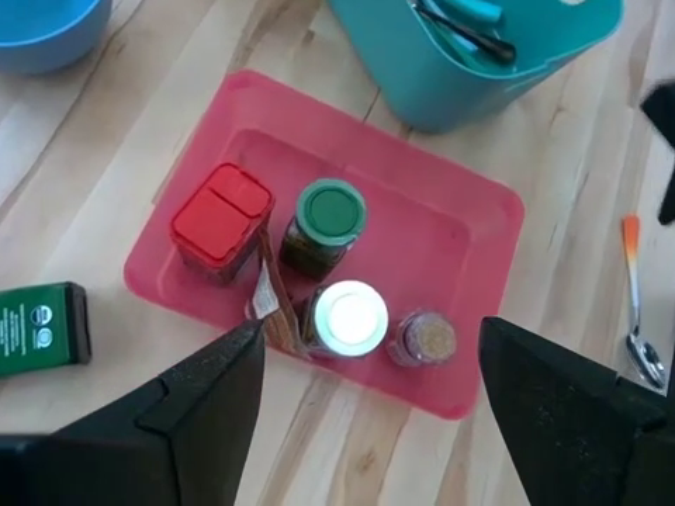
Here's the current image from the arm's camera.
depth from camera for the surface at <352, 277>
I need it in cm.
38.6 centimeters

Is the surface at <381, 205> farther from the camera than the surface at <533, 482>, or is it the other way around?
The surface at <381, 205>

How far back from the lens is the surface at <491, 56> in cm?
45.5 centimeters

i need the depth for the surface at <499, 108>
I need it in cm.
42.6 centimeters

